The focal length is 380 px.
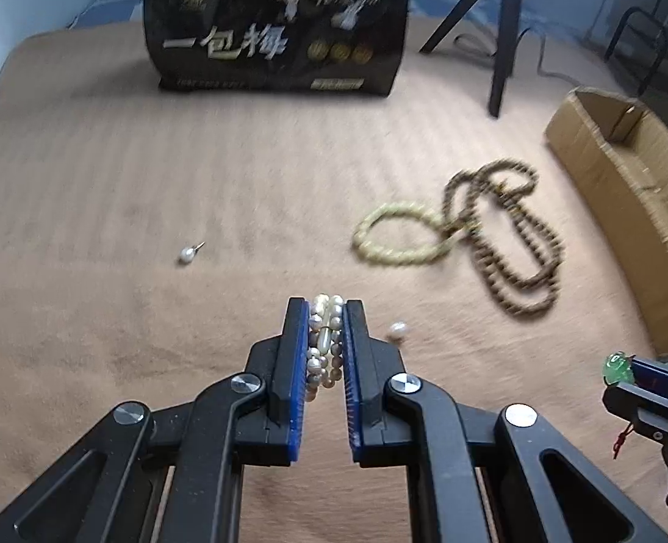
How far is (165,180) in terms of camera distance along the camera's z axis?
24.8cm

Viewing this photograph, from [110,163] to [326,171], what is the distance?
0.172 meters

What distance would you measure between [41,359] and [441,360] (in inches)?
9.41

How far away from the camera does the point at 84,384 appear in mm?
173

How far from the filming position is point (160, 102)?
0.956 feet

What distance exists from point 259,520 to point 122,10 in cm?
67.8

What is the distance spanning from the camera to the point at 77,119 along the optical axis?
0.885 feet

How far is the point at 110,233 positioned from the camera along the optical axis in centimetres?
22.1

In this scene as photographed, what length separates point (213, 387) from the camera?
8.1 centimetres

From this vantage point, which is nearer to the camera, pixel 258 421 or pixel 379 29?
pixel 258 421

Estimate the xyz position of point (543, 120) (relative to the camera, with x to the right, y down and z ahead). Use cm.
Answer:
(24.0, -16.2, 35.3)

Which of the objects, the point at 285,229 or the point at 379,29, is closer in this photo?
the point at 285,229

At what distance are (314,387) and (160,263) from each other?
151mm

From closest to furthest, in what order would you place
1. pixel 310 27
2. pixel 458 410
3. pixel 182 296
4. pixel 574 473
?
pixel 574 473
pixel 458 410
pixel 182 296
pixel 310 27

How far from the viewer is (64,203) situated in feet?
0.740

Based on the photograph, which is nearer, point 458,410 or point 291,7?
point 458,410

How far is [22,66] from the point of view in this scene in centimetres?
29.2

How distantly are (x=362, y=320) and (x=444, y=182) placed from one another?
0.203m

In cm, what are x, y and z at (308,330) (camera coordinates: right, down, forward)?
(-0.8, 1.8, 11.3)

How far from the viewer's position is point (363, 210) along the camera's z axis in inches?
10.07

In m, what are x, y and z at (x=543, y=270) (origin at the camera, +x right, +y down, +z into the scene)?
(0.148, 0.004, 0.238)

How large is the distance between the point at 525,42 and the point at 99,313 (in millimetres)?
656

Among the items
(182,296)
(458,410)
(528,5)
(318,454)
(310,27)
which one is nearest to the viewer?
(458,410)
